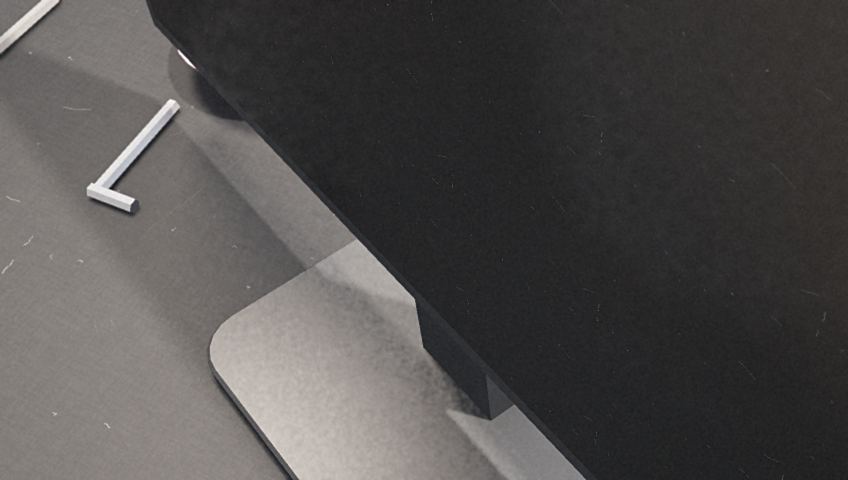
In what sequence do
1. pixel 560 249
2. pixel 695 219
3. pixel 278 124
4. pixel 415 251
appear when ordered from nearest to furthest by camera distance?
1. pixel 695 219
2. pixel 560 249
3. pixel 415 251
4. pixel 278 124

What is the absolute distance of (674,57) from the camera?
0.278m

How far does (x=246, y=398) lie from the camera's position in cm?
60.2

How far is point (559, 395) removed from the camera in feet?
1.493

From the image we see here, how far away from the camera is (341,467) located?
1.878 ft

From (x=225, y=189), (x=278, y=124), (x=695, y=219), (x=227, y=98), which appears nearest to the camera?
(x=695, y=219)

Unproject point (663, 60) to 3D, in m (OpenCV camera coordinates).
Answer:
(0.055, -0.041, 0.282)

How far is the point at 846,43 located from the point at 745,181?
0.057 m

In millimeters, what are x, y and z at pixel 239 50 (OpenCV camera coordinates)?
(-86, -88, 569)

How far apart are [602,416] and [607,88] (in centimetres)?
15.8

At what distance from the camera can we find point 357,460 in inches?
22.60

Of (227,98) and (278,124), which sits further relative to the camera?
(227,98)

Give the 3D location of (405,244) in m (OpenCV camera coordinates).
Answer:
(-0.008, 0.002, 0.514)

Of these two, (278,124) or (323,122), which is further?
(278,124)

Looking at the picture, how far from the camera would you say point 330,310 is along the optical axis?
63.2 centimetres

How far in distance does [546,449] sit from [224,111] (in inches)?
12.20

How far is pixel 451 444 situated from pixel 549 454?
4.6 cm

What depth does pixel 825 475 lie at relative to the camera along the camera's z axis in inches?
12.61

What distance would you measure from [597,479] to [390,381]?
0.515 ft

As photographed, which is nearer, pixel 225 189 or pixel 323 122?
pixel 323 122

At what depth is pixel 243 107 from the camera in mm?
617

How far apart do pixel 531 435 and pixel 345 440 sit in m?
0.088

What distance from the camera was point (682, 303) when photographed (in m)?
0.336
